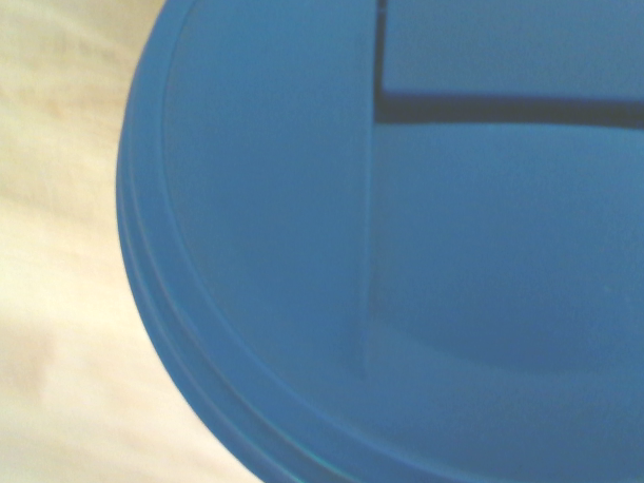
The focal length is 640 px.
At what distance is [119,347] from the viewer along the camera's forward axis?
0.383 metres

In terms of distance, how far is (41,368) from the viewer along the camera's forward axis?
377mm

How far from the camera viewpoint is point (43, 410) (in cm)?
37.8

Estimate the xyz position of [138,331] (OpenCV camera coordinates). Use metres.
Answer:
(-0.110, 0.054, 0.384)

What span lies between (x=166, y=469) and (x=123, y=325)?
0.092m

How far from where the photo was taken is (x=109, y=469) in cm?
38.5

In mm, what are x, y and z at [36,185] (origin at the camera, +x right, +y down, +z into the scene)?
(-166, -33, 373)

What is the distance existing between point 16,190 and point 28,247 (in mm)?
34

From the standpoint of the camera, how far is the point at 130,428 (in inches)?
15.19

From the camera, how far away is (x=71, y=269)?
0.377m

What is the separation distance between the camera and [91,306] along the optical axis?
1.246 ft

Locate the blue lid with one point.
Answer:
(267, 243)

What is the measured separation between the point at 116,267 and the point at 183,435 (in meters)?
0.109

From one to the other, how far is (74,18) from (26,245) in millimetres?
134

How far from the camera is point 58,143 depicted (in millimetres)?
373
